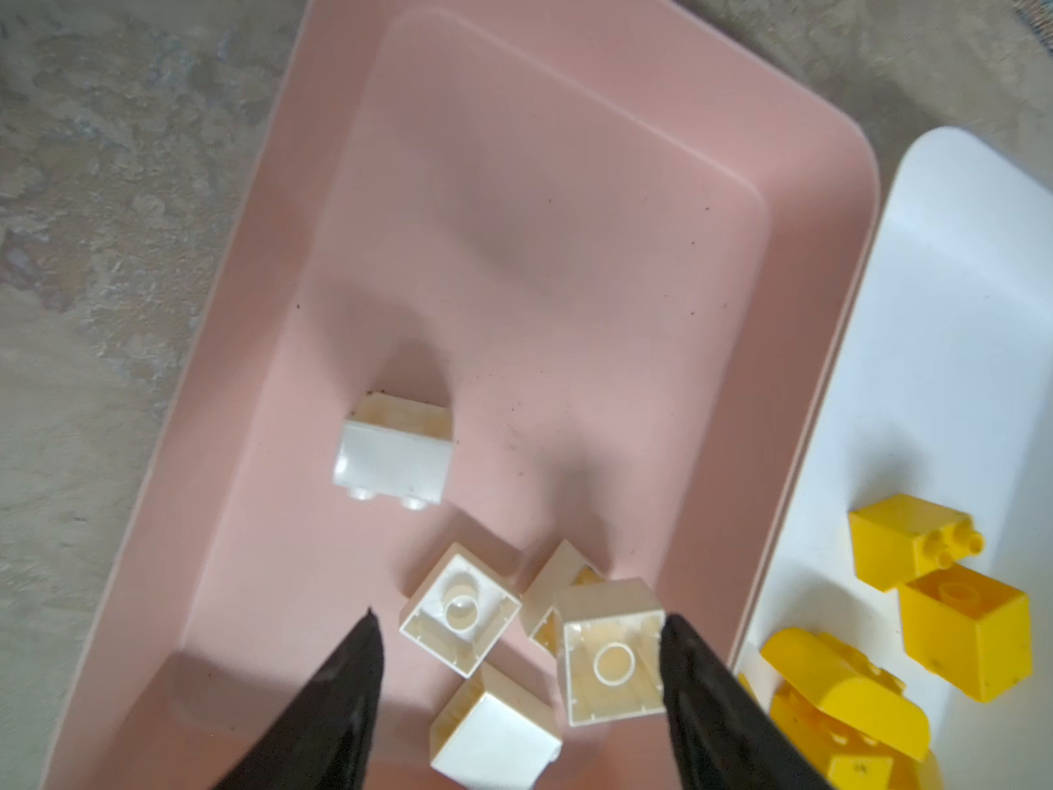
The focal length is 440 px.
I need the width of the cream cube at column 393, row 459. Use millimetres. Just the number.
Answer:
32
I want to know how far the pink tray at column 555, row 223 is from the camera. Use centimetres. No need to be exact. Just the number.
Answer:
17
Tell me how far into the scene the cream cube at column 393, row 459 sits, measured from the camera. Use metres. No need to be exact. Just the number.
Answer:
0.13
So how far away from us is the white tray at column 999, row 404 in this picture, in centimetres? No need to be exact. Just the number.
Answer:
22
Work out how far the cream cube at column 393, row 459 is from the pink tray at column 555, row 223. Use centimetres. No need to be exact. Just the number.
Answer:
10
